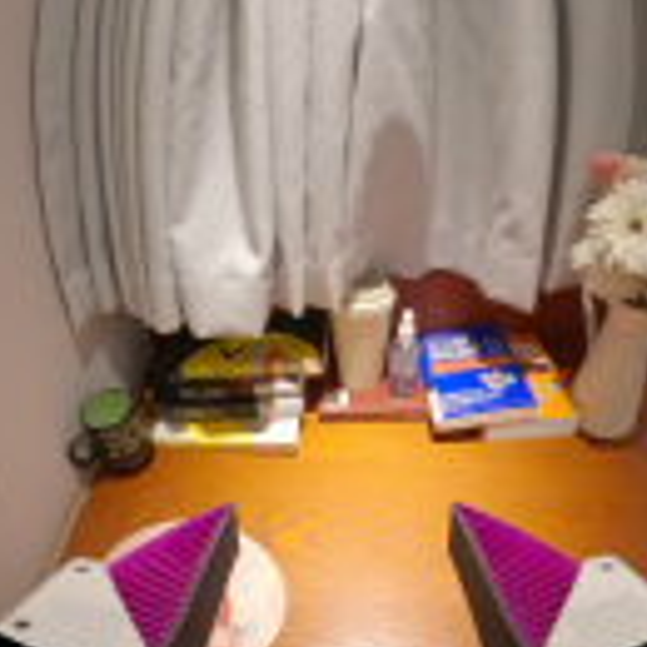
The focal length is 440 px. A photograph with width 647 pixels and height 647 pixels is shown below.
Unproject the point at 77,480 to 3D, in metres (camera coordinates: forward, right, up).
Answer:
(0.498, -0.339, -0.209)

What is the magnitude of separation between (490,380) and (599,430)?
0.19 m

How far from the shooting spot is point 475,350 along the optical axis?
2.155 feet

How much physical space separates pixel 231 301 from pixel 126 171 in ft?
0.61

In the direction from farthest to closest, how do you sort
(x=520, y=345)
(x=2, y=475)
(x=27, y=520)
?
(x=520, y=345) → (x=27, y=520) → (x=2, y=475)

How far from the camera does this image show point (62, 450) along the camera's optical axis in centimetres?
47.5

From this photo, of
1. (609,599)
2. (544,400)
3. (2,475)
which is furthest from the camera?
(544,400)

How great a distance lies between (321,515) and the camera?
483 millimetres

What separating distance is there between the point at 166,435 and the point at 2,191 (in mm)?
401

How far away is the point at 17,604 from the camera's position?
31.2cm

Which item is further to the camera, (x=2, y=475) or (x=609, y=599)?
(x=2, y=475)

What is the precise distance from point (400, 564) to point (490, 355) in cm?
35.4

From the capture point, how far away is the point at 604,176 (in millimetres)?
408

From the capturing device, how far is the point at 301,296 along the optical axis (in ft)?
1.65

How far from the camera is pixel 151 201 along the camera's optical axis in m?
0.42

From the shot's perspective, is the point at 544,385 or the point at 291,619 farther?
the point at 544,385

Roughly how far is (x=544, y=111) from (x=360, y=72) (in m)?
0.21

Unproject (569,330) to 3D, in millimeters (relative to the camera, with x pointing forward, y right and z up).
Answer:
(712, 453, -10)

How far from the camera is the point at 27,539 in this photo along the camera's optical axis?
1.212 feet

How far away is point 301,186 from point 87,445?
427 millimetres

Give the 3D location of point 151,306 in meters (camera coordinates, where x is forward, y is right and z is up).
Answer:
(0.476, -0.198, 0.022)

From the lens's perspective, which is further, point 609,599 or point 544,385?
point 544,385

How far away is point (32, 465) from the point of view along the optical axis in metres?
0.41
